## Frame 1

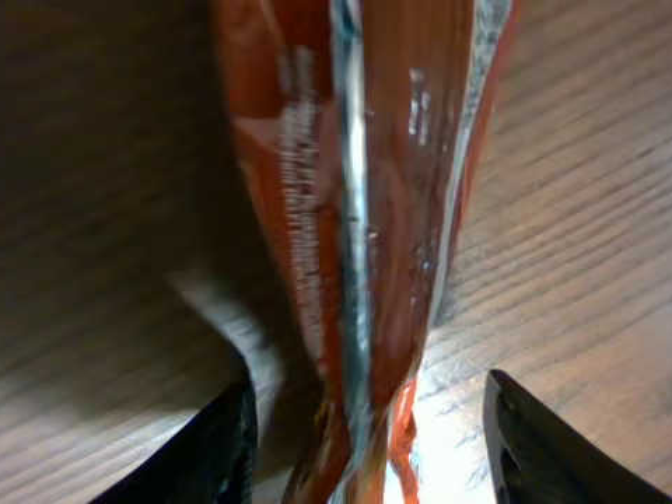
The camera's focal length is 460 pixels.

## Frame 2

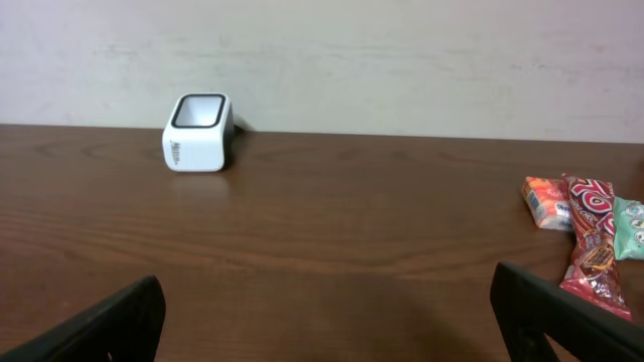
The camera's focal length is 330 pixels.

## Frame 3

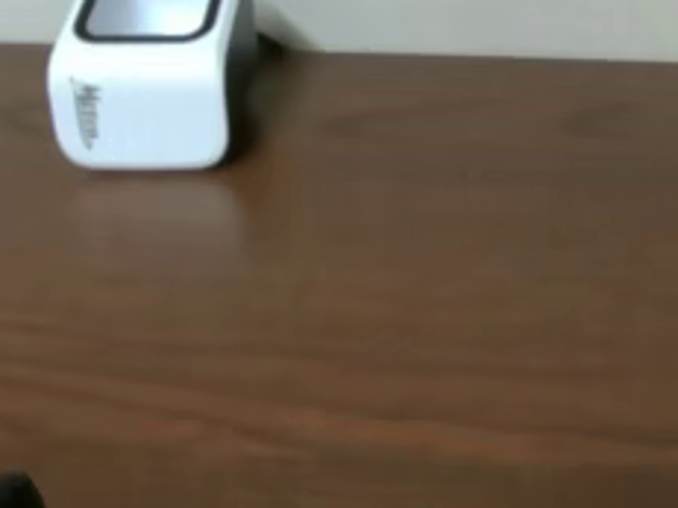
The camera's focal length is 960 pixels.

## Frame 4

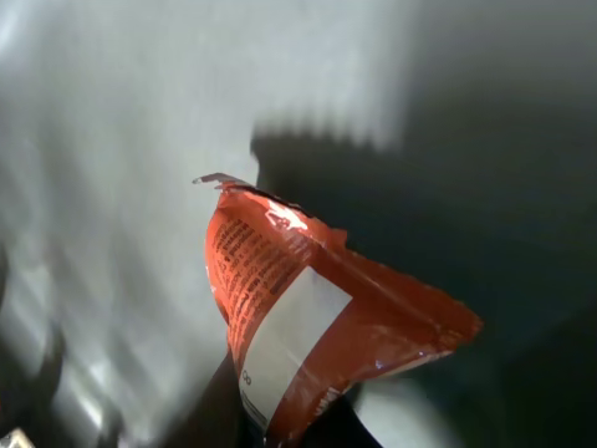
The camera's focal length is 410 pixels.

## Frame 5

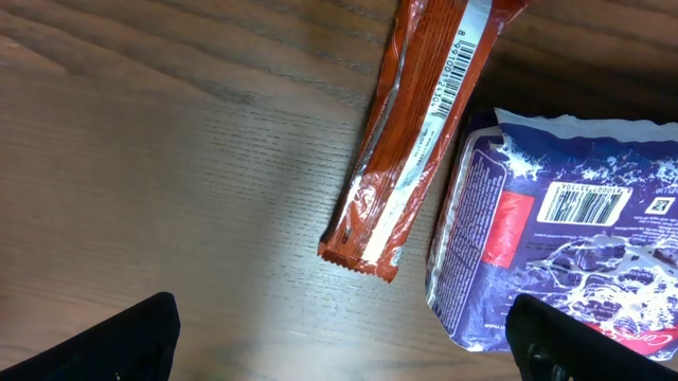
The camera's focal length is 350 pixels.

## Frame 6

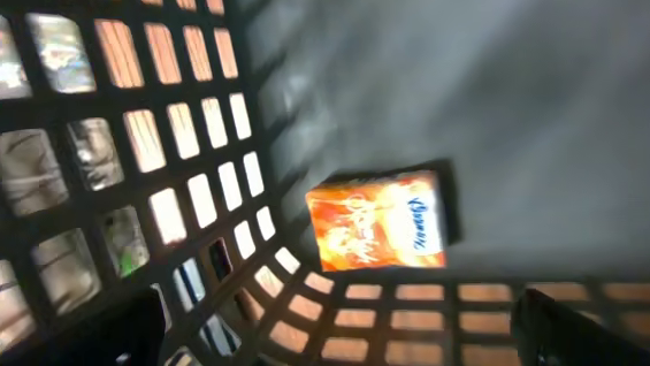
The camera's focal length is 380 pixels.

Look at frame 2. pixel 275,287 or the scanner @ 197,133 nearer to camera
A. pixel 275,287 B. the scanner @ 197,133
A
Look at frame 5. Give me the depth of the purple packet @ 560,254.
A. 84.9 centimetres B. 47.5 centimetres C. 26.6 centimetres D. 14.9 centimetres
D
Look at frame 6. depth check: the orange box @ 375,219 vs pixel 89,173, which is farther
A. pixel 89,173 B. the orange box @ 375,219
B
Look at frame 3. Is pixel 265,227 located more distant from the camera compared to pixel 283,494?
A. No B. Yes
B
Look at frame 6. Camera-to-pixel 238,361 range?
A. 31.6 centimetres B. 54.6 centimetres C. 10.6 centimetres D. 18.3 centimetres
D
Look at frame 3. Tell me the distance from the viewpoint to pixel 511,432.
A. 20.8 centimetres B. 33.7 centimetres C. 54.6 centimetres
B
